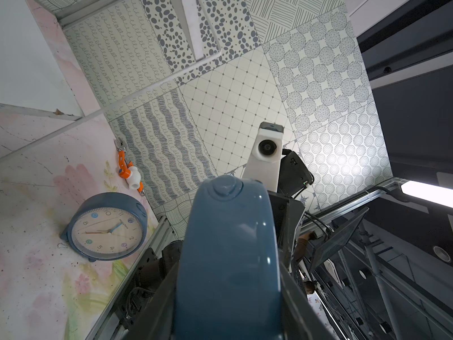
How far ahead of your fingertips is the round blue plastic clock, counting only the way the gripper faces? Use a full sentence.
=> The axial distance from the jaws to the round blue plastic clock is 0.197 m.
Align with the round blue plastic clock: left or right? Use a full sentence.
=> The side of the gripper that the round blue plastic clock is on is the left.
